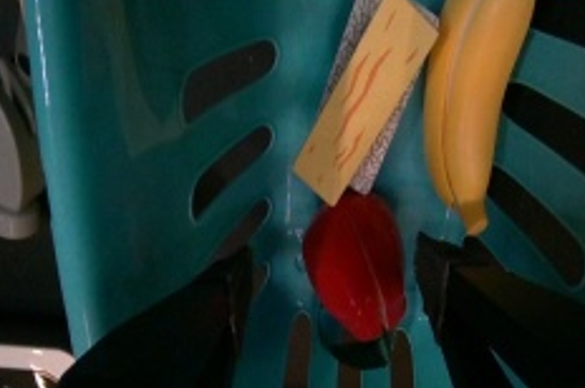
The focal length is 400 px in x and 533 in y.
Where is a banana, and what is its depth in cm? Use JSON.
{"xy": [485, 16], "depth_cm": 15.7}
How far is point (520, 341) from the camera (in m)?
0.08
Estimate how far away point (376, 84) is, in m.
0.17
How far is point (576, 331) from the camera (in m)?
0.08
